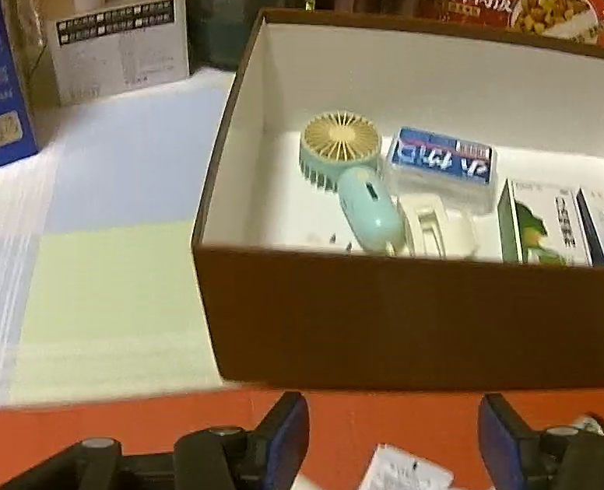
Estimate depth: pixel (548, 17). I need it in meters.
Its depth is about 0.531 meters.
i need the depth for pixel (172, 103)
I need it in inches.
Looks like 20.5 inches.
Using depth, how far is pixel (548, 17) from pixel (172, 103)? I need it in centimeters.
Close to 38.6 centimeters.
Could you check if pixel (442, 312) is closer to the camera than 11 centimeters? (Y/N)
N
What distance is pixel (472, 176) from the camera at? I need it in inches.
Looks like 16.3 inches.
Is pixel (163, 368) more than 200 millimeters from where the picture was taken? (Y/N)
Y
